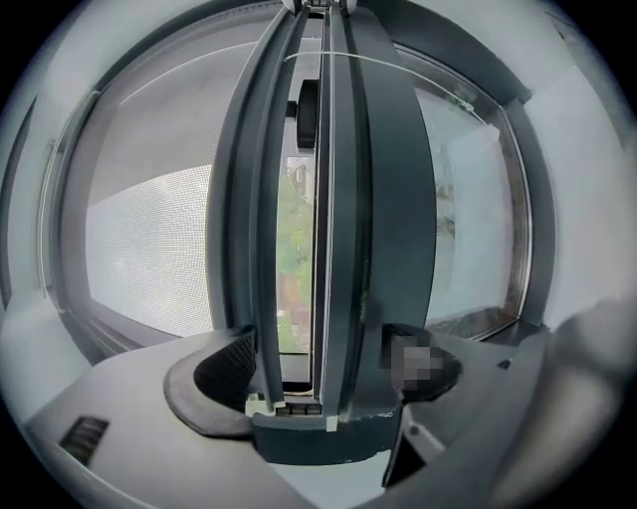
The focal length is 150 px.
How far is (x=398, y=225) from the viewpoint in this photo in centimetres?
8.8

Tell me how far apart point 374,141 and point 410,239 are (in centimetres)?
6.9

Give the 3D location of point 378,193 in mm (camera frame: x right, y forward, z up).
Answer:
(35, 85, 38)

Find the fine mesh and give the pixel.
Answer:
(149,248)

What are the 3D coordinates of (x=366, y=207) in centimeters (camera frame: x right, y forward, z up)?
(2.7, 8.6, 2.8)

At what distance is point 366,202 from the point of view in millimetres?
85

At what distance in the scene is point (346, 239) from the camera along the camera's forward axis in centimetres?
8.2

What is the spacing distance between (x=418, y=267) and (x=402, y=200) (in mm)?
47

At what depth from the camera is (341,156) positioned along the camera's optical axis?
0.078 meters

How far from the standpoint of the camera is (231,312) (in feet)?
0.248

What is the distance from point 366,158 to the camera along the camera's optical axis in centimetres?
8.3

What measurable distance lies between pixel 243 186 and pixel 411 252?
10.9 cm

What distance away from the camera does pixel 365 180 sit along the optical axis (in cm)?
8.4

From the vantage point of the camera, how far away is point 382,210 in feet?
0.283

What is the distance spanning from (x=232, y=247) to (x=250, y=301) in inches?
1.24
